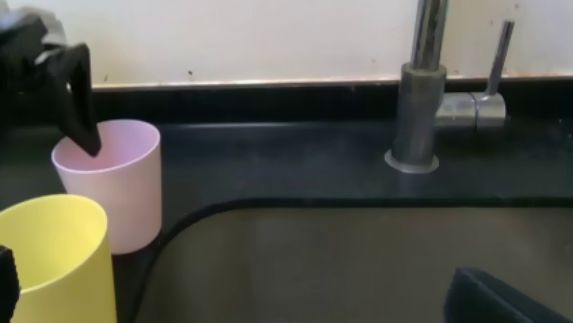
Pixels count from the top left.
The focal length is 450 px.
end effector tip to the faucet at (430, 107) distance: 34.5 centimetres
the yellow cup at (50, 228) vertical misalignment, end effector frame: down: 10.6 centimetres
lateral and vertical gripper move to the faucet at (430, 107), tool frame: right: 17.0 centimetres / down: 9.5 centimetres
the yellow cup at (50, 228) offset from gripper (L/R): left: 11.2 centimetres
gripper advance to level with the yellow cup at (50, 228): 13.5 centimetres
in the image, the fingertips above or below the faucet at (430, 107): below
